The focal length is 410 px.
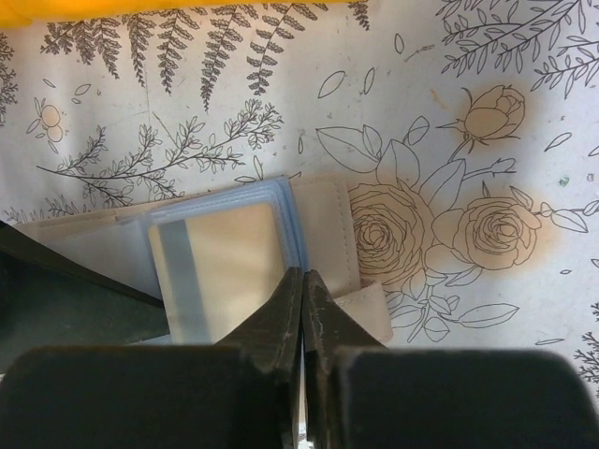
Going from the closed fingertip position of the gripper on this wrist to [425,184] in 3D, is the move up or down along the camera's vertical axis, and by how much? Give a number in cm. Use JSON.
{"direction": "up", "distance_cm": 3.4}

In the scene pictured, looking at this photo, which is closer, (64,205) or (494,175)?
(494,175)

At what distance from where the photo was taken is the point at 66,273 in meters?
0.154

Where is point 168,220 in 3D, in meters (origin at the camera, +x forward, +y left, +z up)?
(0.164, 0.053, 0.002)

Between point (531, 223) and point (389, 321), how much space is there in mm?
61

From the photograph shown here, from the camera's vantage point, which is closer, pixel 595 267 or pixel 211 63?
pixel 595 267

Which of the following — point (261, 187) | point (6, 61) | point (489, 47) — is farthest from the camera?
point (6, 61)

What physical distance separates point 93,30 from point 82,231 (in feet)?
0.284

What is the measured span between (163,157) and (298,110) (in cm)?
6.1

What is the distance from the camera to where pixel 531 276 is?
13.7cm

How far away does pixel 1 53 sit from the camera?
0.600 feet

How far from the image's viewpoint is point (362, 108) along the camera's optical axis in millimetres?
143

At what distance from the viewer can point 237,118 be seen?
15.7 centimetres

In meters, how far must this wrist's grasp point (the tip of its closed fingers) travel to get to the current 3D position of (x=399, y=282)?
0.036

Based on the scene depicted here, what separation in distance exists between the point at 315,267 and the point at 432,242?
4.4 cm

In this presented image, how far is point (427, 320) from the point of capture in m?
0.150

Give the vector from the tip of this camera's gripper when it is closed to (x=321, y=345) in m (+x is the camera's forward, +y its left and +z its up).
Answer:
(-0.070, -0.003, -0.004)

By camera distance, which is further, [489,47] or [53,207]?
[53,207]

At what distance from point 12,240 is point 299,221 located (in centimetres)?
10.7

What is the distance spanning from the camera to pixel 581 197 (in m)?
0.129

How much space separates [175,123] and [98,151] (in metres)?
0.041

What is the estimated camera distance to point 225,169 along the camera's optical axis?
16.2cm

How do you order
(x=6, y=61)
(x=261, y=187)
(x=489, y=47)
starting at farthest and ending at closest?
1. (x=6, y=61)
2. (x=261, y=187)
3. (x=489, y=47)

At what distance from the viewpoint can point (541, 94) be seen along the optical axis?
4.98 inches

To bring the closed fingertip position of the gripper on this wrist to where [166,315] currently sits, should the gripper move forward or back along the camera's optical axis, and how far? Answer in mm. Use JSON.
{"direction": "forward", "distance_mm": 19}

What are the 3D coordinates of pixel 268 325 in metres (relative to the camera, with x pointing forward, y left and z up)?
(0.091, 0.007, -0.023)

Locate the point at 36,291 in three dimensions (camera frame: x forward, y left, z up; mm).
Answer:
(154, 100, -26)
